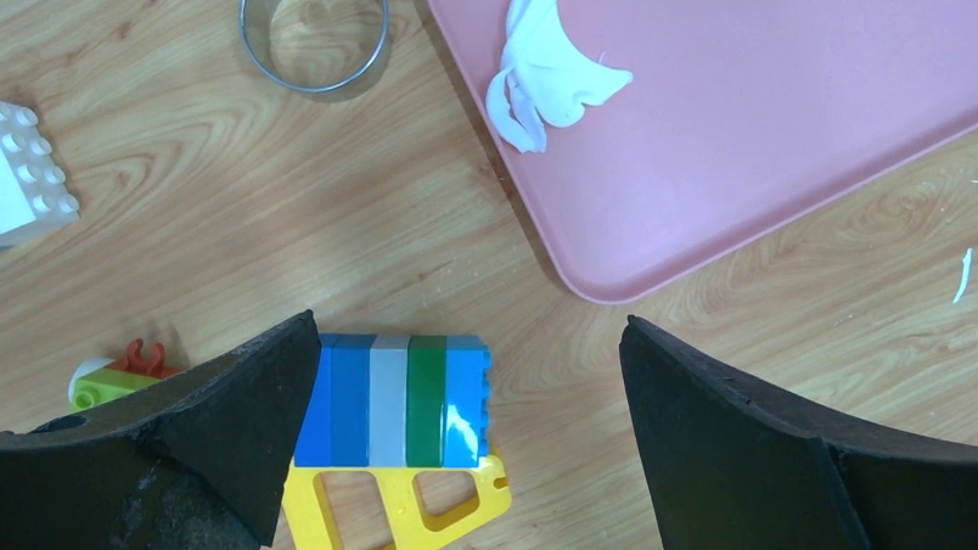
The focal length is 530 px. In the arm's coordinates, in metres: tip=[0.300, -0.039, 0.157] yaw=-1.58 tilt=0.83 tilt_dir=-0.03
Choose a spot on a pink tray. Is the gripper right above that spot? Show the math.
Pink tray: pixel (807, 66)
Spot straight below the gripper: (465, 277)
Gap right in the image: about 0.192 m
Gap up in the image: about 0.122 m
Image right, in the arm's axes = (cos(yaw), sin(yaw)) = (cos(-1.58), sin(-1.58)) = (-0.009, -1.000)
Image up, in the arm's axes = (-sin(yaw), cos(yaw)) = (1.000, -0.009)
Move = gap right * image right + gap up * image up = 0.192 * (-0.009, -1.000) + 0.122 * (1.000, -0.009) = (0.120, -0.193) m
Goal = tip + move = (0.300, -0.039) + (0.120, -0.193) = (0.420, -0.232) m
Length of the move = sqrt(0.120^2 + (-0.193)^2) = 0.227 m
Lined up (within 0.02 m)? 0.227 >= 0.02, so no
